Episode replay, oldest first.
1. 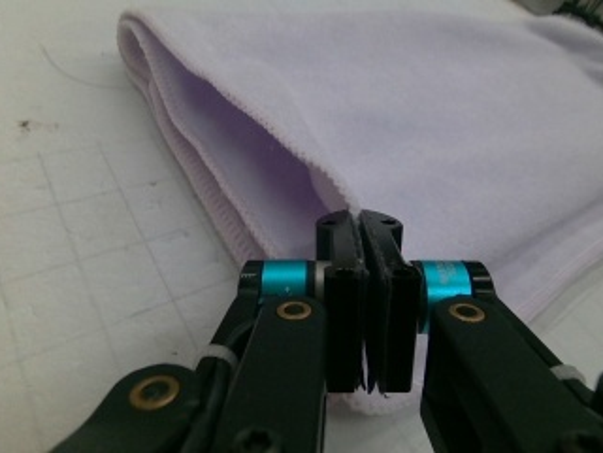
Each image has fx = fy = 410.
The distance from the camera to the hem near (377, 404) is 11.9 centimeters.
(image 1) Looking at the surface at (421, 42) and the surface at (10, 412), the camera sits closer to the surface at (10, 412).
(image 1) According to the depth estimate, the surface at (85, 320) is 11.4 centimeters from the camera.
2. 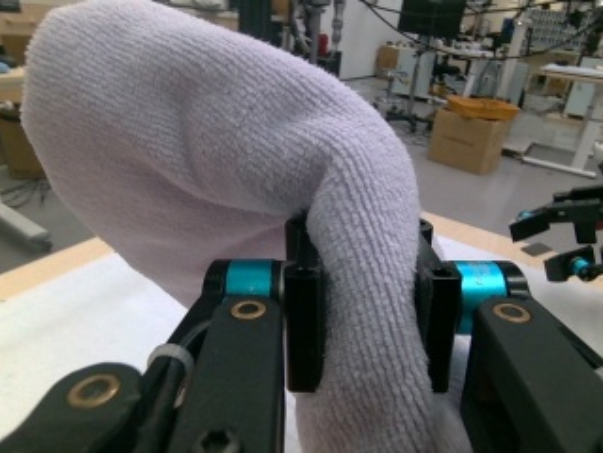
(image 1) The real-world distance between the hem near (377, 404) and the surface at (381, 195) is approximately 8.0 centimeters.
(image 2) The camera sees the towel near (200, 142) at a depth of 9.2 centimeters.
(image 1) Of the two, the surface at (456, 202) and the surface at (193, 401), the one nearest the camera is the surface at (193, 401).
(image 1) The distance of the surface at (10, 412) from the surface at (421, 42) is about 25.7 centimeters.
